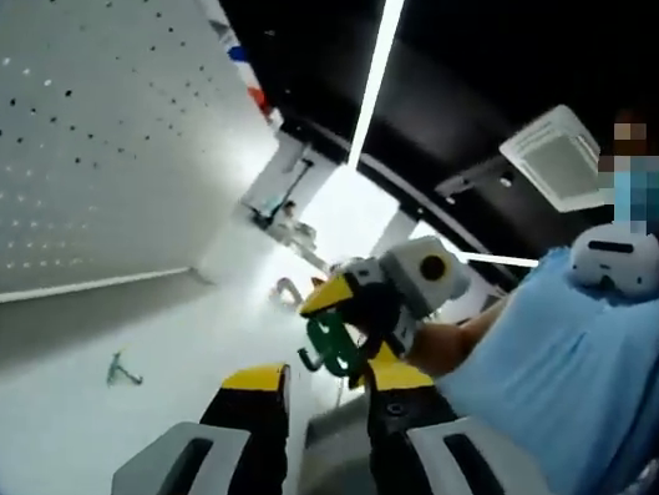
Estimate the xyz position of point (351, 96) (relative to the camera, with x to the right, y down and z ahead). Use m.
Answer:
(0.321, -2.076, 3.236)

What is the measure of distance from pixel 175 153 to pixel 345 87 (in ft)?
11.424

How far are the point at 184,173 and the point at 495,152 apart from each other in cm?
320.8

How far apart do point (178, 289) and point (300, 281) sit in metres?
0.881

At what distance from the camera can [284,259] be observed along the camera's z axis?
1.551 m

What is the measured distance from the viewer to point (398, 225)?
5.481 meters

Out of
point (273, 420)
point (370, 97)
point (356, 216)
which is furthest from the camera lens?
point (356, 216)

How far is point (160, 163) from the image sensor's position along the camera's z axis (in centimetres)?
28.3

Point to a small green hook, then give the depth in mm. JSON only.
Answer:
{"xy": [120, 368], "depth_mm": 205}

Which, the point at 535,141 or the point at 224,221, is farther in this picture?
the point at 535,141

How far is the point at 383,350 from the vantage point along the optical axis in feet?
0.573

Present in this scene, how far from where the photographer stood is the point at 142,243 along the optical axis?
34.6 cm

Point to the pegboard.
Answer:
(57, 146)

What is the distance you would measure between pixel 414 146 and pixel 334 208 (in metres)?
2.260

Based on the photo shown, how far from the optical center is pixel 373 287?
0.752 feet

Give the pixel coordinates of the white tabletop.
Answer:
[70, 433]

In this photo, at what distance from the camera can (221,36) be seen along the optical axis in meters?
1.933

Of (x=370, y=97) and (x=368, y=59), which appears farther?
(x=370, y=97)

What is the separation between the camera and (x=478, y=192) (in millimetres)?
3465

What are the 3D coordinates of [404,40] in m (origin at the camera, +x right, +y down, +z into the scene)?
(0.713, -1.909, 1.838)
